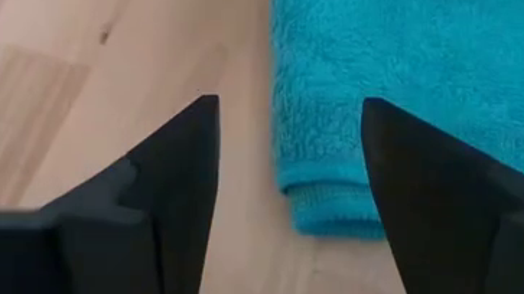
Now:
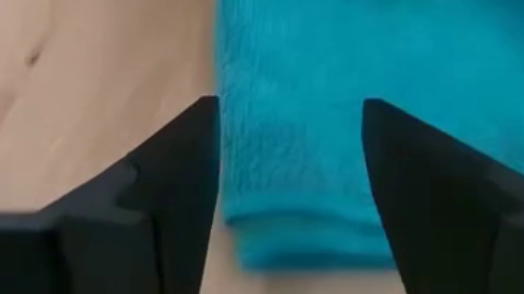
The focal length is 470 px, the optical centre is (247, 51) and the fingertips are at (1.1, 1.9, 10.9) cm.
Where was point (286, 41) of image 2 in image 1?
[341, 23]
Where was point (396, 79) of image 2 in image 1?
[446, 62]
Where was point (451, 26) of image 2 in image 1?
[502, 14]
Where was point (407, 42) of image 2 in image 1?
[458, 25]
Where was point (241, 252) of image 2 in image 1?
[295, 217]
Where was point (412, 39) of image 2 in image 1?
[463, 23]
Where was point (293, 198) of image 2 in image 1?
[343, 170]
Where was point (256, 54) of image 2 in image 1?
[312, 35]
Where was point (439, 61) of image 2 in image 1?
[490, 48]
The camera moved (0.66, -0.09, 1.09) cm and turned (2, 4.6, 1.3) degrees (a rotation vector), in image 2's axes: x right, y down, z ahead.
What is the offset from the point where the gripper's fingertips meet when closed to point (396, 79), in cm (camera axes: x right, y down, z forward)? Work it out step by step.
Same point in image 1: (446, 62)
Lens distortion: small
Without the rotation = (446, 62) rotated by (-2, -4.6, -1.3) degrees = (403, 74)
Shift in x = 403 - 396 = 7 px, too small to triangulate
Depth ≈ 16.7 cm
Right of the camera = (x - centre x) * depth / focal length = (396 - 247) * 16.7 / 470 = 5.3 cm
Down from the camera = (y - centre y) * depth / focal length = (79 - 51) * 16.7 / 470 = 1.0 cm
Offset = (right, down, depth) - fingertips = (5.3, 1.0, 16.7) - (1.1, 1.9, 10.9) = (4.2, -0.9, 5.8) cm
Between the fingers? no
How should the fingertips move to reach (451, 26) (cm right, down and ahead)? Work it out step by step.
Same point in image 1: (502, 14)
Lens distortion: small
Without the rotation = (502, 14) rotated by (-2, -4.6, -1.3) degrees = (454, 26)
Shift in x = 454 - 451 = 3 px, too small to triangulate
Depth ≈ 18.2 cm
Right of the camera = (x - centre x) * depth / focal length = (451 - 247) * 18.2 / 470 = 7.9 cm
Down from the camera = (y - centre y) * depth / focal length = (26 - 51) * 18.2 / 470 = -1.0 cm
Offset = (right, down, depth) - fingertips = (7.9, -1.0, 18.2) - (1.1, 1.9, 10.9) = (6.8, -2.9, 7.3) cm
Between the fingers? no
